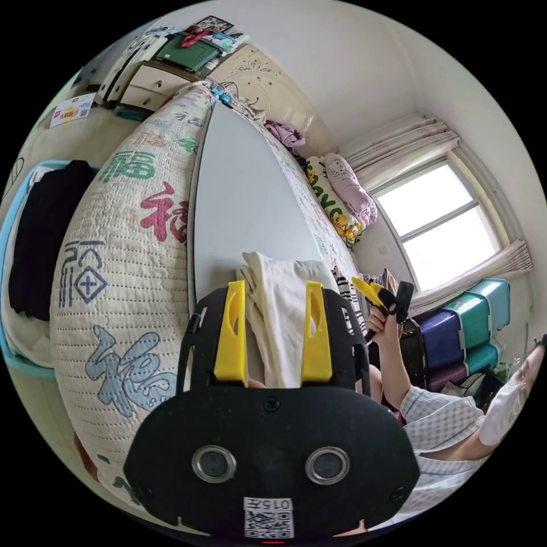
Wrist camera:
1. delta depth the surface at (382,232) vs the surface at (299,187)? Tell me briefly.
Close to 956 mm.
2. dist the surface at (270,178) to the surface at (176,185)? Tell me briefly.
They're about 586 mm apart.
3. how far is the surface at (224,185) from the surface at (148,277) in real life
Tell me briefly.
Roughly 342 mm.
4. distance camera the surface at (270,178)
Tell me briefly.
Approximately 744 mm.
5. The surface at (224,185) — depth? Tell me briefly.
That's 401 mm.
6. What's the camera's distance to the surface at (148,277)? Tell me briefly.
The depth is 189 mm.
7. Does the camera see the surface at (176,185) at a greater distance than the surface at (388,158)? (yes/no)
No.
